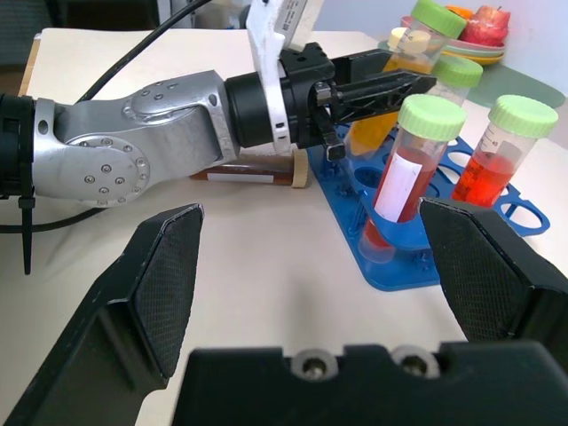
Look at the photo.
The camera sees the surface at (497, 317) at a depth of 6.9 centimetres.
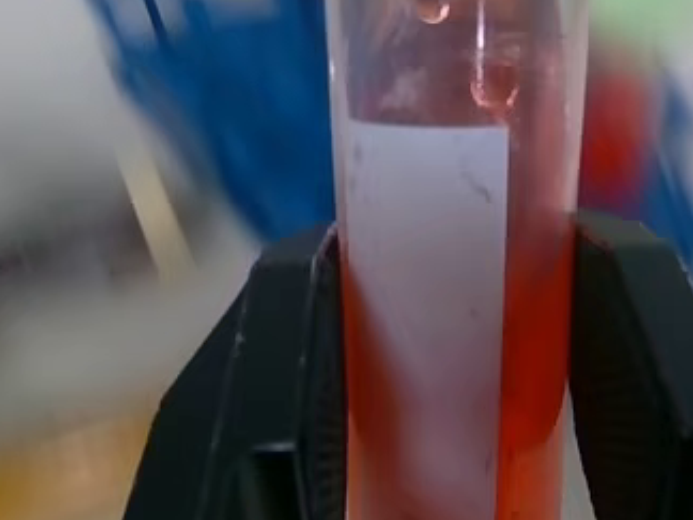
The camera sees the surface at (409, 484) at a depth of 9.5 centimetres.
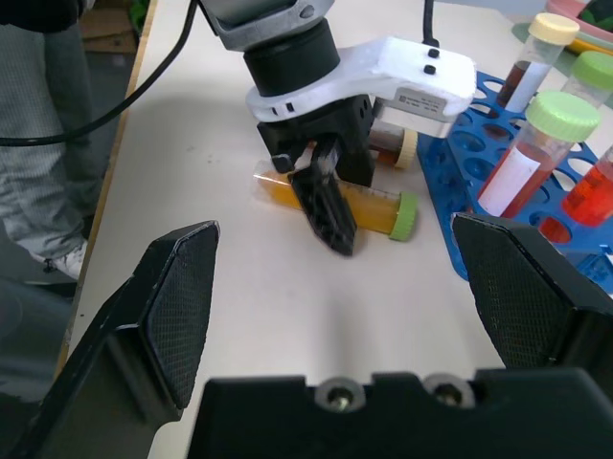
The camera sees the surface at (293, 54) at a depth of 18.8 centimetres.
